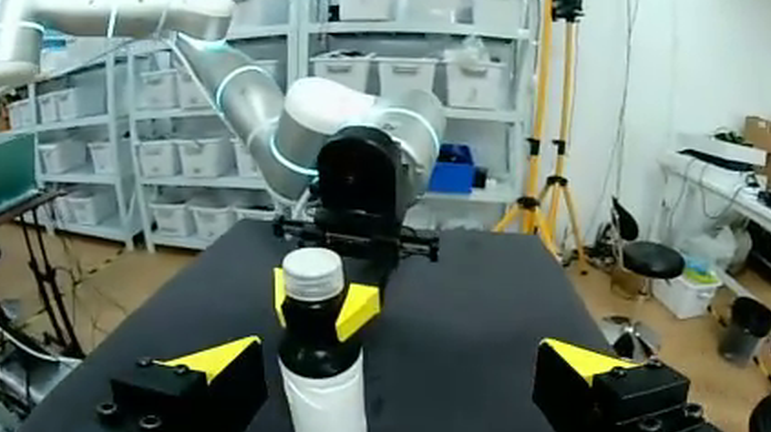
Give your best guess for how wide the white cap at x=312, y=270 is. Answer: I'd estimate 3.8 cm.
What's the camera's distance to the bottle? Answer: The bottle sits about 24.4 cm away.
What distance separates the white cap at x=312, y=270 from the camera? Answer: I'd estimate 23.8 cm.
